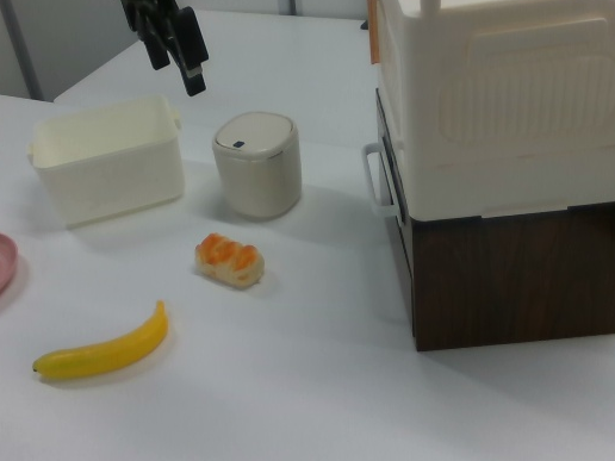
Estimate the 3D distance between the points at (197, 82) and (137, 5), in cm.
11.0
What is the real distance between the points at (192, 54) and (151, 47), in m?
0.109
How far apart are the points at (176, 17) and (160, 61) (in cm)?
14.3
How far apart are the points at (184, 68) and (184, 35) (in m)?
0.050
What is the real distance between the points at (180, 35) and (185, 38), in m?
0.007
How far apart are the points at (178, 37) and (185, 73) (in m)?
0.055
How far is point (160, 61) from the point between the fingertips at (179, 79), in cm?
4.5
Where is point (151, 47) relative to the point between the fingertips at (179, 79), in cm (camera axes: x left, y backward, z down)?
3.4, -1.3, -3.9
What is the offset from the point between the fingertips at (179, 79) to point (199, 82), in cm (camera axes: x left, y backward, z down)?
-2.8, 4.7, 1.0
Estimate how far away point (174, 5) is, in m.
0.751
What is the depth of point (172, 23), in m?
0.728
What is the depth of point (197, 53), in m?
0.757
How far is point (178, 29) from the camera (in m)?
0.731
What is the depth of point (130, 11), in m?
0.833
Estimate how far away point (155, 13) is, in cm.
76.1
